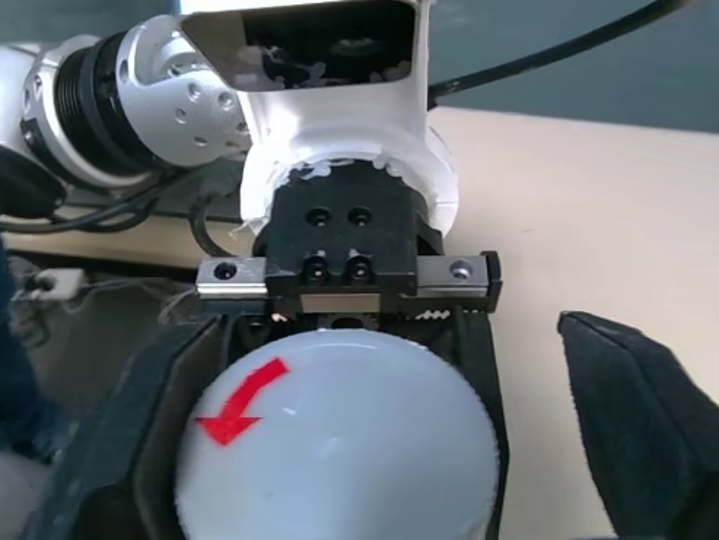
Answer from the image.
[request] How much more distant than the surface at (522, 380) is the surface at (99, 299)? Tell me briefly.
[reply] About 3.3 feet further away.
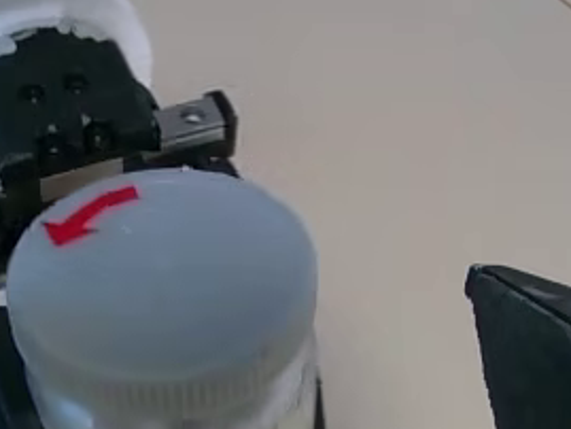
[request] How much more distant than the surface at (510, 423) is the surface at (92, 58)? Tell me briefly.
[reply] About 0.2 feet further away.
